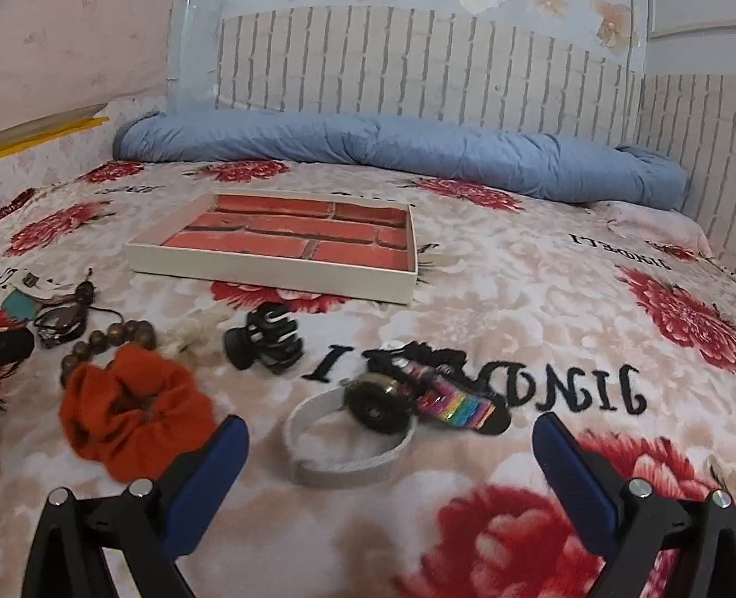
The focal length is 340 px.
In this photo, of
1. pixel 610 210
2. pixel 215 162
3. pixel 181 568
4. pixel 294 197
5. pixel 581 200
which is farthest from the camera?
pixel 215 162

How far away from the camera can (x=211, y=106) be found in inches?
49.79

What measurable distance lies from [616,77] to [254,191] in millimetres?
1485

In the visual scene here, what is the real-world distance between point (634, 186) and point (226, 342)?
105.9cm

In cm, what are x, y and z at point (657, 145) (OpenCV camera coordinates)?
(111.1, -62.4, 88.3)

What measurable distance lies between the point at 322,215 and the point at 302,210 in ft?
0.114

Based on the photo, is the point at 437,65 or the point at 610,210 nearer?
the point at 610,210

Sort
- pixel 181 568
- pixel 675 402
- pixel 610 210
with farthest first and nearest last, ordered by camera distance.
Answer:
pixel 610 210 → pixel 675 402 → pixel 181 568

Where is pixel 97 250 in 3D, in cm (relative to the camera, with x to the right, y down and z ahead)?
(-39.4, -7.4, 38.1)

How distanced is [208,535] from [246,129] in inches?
42.28

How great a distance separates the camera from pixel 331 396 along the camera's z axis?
19.6 cm

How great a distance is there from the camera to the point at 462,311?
0.326 metres

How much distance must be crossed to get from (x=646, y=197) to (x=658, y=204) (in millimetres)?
56

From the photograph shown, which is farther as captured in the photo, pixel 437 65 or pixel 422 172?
pixel 437 65

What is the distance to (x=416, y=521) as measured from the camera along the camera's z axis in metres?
0.141

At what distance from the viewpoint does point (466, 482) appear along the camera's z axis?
162 mm

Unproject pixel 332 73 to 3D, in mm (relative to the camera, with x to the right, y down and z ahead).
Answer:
(-154, -907, 1168)

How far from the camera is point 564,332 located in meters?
0.299

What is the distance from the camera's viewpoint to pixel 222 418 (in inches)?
7.42

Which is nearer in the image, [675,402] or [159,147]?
[675,402]

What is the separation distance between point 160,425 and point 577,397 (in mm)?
280

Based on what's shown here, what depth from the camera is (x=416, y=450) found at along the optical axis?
0.183m

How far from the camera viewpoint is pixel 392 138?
89.3cm
